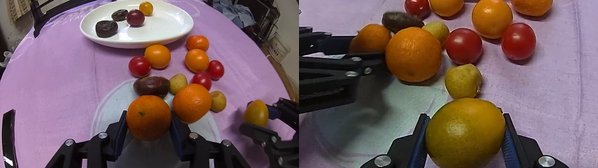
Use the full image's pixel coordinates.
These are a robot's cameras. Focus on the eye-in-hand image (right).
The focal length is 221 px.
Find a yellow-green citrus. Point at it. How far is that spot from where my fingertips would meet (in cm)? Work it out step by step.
Where the fingertips would meet: at (467, 124), depth: about 12.9 cm
Yellow-green citrus: at (465, 135), depth: about 9.2 cm
Ahead = object depth - fingertip depth = 9.2 - 12.9 = -3.7 cm
Right of the fingertips: about -0.1 cm
Down from the fingertips: about -0.6 cm
Distance = sqrt(ahead^2 + right^2 + down^2) = sqrt((-3.7)^2 + (-0.1)^2 + (-0.6)^2) = 3.7 cm
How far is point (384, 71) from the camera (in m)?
0.196
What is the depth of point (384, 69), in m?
0.197
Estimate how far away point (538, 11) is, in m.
0.199
